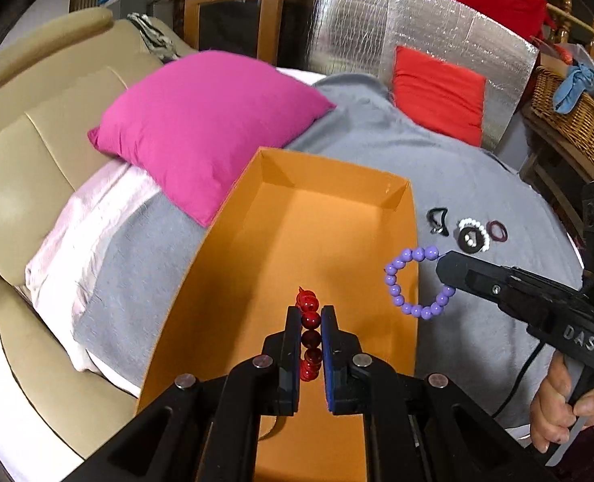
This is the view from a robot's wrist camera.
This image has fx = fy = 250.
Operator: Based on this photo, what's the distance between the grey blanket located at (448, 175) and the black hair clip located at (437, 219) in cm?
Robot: 18.0 centimeters.
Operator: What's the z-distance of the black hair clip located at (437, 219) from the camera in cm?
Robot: 35.4 centimeters.
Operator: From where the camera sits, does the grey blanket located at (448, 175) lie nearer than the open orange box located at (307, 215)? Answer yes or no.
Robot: No.
